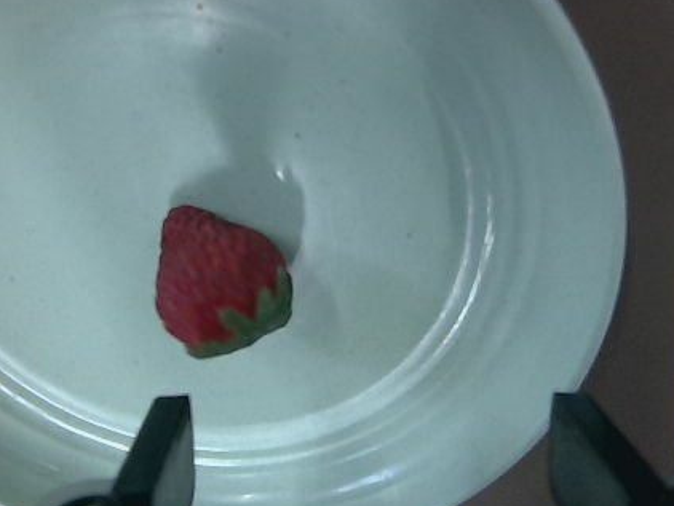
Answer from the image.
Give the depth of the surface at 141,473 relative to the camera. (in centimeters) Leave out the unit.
12.6
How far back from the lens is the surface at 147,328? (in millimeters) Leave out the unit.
200
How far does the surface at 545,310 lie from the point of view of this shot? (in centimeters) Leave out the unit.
17.5
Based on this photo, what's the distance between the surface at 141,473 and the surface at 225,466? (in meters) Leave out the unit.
0.095
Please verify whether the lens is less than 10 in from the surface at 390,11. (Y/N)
Y
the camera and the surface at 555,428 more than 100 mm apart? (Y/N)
Y
